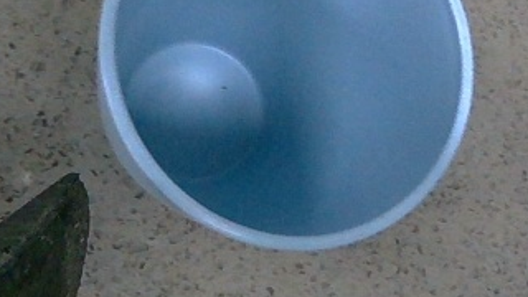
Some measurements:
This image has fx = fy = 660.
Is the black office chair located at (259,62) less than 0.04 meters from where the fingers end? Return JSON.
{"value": null}

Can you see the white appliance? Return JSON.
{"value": false}

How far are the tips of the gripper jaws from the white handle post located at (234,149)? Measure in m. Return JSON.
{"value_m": null}

